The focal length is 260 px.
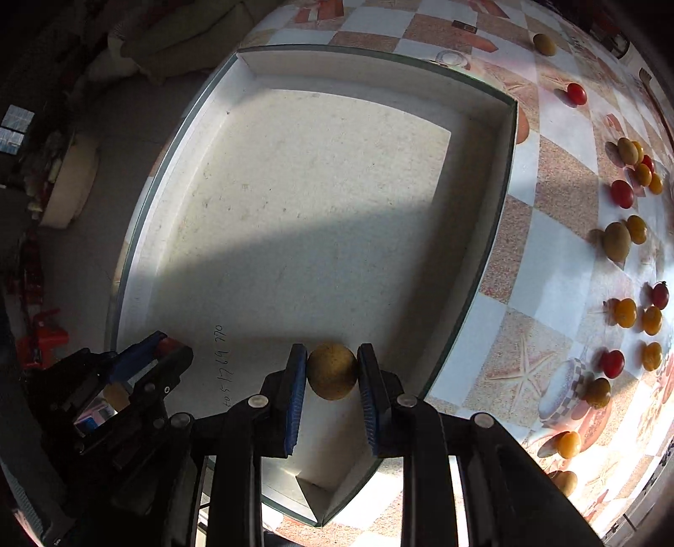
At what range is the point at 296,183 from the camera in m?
0.153

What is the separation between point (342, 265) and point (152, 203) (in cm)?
14.6

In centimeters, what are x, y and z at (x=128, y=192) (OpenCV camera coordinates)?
(-107.5, -50.6, 99.7)

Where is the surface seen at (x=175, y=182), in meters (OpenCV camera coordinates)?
(-0.119, -0.081, 0.163)

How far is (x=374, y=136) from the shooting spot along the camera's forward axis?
0.470 ft

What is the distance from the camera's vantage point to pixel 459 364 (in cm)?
13.2

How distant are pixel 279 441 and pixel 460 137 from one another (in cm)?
18.5

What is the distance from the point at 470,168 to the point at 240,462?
0.584 feet

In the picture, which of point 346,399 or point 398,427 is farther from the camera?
point 346,399

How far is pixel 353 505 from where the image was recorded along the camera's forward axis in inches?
5.61

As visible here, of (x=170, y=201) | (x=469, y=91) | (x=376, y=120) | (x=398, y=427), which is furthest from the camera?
(x=170, y=201)

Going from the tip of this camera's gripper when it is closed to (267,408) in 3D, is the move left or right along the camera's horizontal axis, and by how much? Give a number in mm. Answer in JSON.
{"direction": "left", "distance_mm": 21}

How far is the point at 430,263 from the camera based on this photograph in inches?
5.33

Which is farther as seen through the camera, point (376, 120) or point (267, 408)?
point (376, 120)

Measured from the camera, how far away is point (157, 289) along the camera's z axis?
0.593ft

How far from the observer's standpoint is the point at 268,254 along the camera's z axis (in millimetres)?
155

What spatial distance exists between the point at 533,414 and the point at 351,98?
25.1 cm

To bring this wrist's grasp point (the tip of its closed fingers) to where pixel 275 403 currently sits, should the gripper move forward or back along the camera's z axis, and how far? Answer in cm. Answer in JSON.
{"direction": "back", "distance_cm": 5.2}

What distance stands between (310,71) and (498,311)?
8.38 inches

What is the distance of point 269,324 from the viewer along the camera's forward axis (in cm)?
15.4

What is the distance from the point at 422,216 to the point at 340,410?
12.4 cm

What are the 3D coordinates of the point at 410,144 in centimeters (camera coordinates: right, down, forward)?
(4.9, -8.9, 13.8)

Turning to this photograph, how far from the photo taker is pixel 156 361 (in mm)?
179

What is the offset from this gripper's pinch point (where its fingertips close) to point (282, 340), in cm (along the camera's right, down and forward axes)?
(-3.0, -0.4, 2.3)

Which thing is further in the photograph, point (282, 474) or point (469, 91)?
point (282, 474)

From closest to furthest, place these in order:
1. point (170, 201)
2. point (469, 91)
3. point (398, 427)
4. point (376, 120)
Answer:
point (398, 427), point (469, 91), point (376, 120), point (170, 201)

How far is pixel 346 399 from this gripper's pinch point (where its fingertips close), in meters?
0.034
